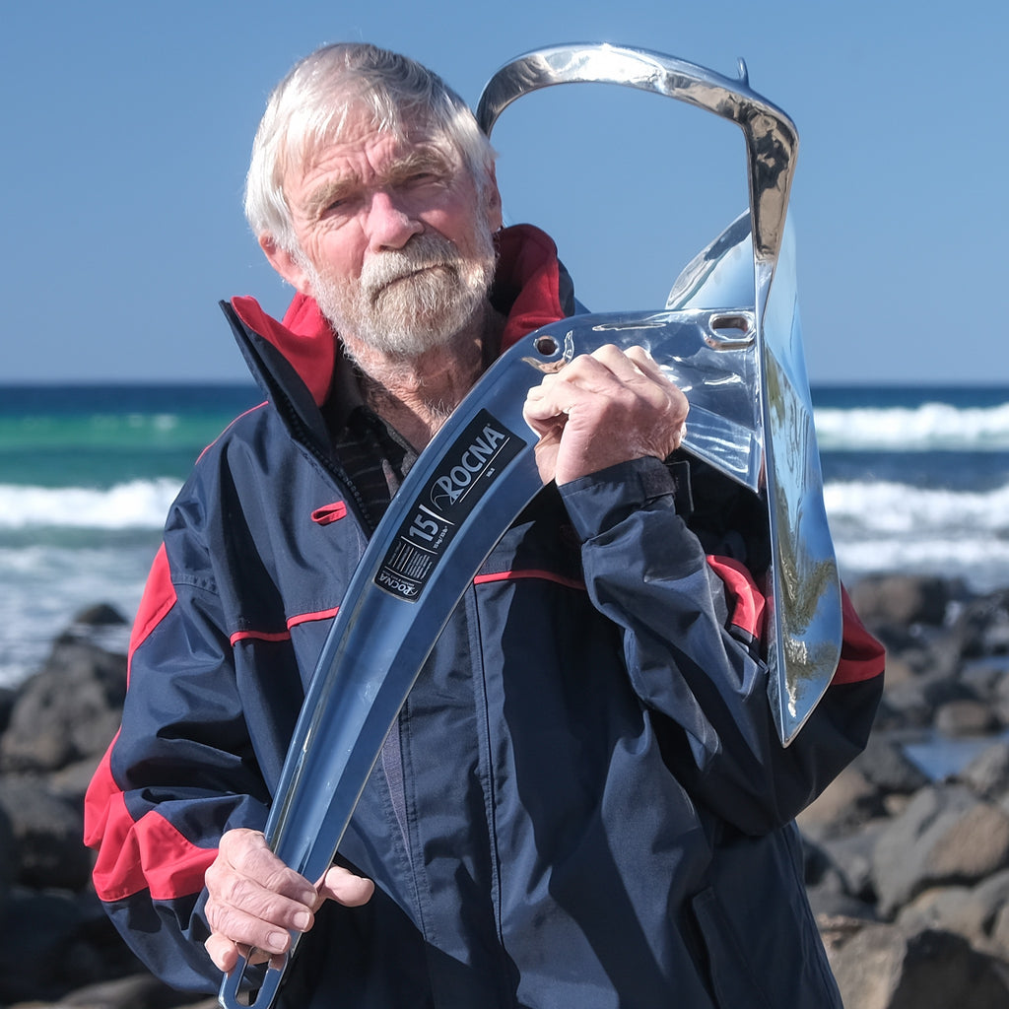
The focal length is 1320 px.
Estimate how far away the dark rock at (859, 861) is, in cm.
557.8
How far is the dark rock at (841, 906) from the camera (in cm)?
520.7
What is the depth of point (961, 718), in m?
8.031
